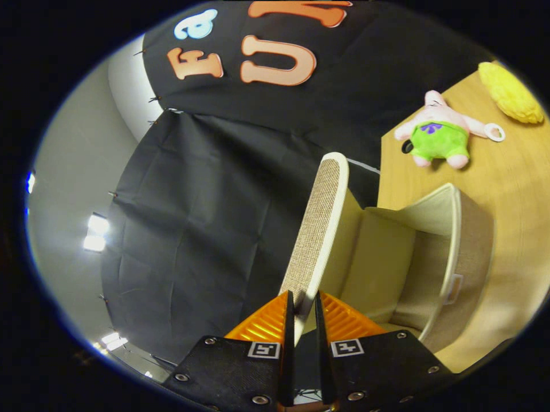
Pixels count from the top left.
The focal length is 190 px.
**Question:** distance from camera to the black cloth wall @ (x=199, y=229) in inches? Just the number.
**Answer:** 34.4

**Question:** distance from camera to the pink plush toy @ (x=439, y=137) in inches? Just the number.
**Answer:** 9.1

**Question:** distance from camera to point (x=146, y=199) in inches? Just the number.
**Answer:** 35.2

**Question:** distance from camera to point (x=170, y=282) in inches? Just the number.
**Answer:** 31.2

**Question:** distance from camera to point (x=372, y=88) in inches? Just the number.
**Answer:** 19.6

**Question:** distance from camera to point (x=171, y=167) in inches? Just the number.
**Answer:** 37.4

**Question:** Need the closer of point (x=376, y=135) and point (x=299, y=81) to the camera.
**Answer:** point (x=299, y=81)

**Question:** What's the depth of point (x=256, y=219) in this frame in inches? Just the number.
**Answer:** 35.2

